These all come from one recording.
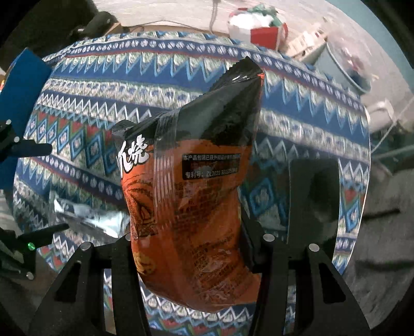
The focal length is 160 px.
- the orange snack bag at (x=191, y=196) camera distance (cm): 6.1
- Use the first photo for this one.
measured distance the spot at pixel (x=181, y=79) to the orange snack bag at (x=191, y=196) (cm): 16.0
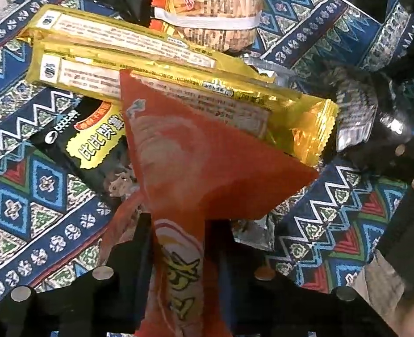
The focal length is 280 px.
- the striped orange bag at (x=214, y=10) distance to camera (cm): 16.7
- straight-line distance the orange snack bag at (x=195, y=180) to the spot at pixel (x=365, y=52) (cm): 26.4
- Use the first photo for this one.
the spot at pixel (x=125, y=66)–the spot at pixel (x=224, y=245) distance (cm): 23.9
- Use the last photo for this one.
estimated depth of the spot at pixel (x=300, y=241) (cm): 17.7
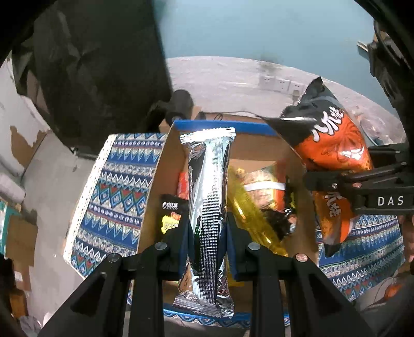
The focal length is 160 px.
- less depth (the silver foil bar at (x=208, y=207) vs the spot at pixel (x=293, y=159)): silver foil bar at (x=208, y=207)
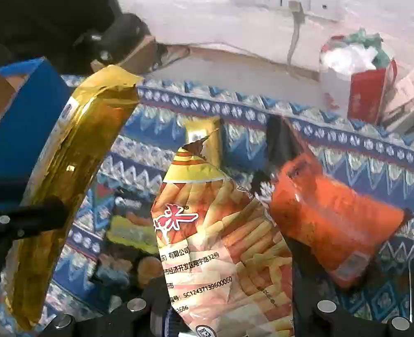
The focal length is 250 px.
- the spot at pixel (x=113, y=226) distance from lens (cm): 24.2
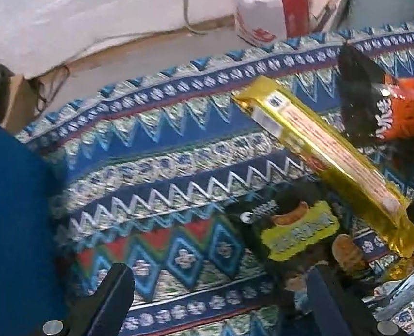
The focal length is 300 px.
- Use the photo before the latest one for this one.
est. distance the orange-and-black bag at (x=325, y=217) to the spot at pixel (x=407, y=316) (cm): 15.6
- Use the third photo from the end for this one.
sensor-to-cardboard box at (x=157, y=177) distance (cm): 22.9
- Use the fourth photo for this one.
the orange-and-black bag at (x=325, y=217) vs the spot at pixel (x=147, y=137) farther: spot at pixel (x=147, y=137)
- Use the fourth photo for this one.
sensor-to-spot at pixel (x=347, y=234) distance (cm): 16.7
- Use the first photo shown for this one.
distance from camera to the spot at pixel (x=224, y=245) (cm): 7.0
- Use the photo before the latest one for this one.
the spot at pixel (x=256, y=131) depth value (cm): 28.1
